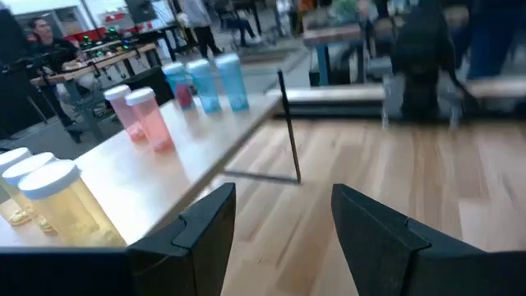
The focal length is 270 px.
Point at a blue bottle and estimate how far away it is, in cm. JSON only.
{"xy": [227, 62], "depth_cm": 30.9}
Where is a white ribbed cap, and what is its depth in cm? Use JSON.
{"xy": [52, 178], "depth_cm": 13.7}
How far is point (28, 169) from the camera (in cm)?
15.5
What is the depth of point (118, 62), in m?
3.440
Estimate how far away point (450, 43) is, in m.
0.426
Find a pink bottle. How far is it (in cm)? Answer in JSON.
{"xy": [141, 102], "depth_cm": 25.4}
